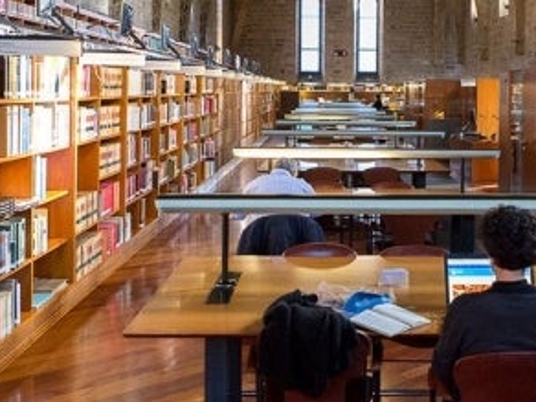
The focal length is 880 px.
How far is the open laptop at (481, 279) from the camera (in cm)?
346.5
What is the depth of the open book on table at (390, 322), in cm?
331.4
